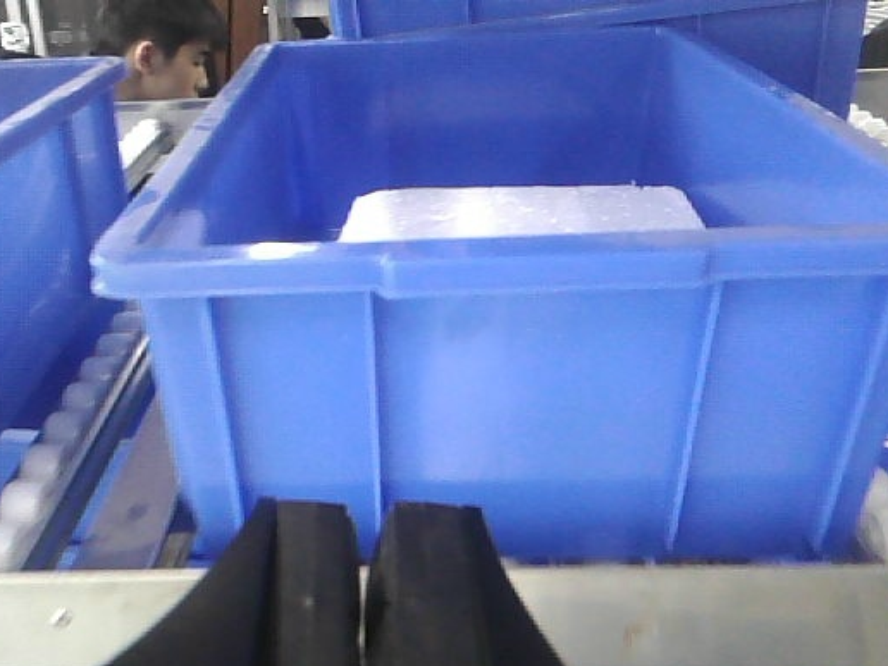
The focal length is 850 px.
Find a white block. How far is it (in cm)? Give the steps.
Position in the image: (518, 212)
Edges: (347, 217), (693, 206)
Span in pixels = sqrt((693 - 347)^2 + (217 - 206)^2) = 346 px
Physical span ≈ 24.1 cm
Distance = focal length * physical span / span in pixels = 850 * 24.1 / 346 = 59.2 cm
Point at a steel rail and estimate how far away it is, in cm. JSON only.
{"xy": [708, 629], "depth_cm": 39.5}
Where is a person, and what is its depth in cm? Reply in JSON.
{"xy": [166, 37], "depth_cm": 155.4}
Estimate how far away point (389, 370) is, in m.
0.374
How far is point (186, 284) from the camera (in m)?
0.337
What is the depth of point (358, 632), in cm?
9.5
